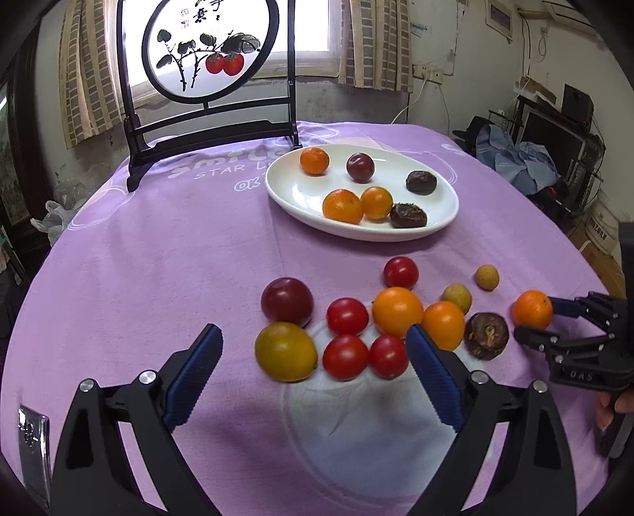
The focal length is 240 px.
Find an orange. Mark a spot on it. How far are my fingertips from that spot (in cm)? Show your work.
Where the fingertips would meet: at (312, 324), depth ≈ 13.1 cm
Orange: at (397, 309), depth ≈ 15.9 cm
Ahead = object depth - fingertip depth = 15.9 - 13.1 = 2.8 cm
Right of the fingertips ≈ 5.8 cm
Down from the fingertips ≈ -0.2 cm
Straight-line distance = √(ahead² + right² + down²) = √(2.8² + 5.8² + (-0.2)²) = 6.4 cm
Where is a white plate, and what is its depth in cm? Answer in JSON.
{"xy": [300, 192], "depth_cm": 31.3}
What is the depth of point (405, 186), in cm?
33.8
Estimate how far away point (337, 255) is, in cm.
23.8
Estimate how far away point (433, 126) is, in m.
1.06
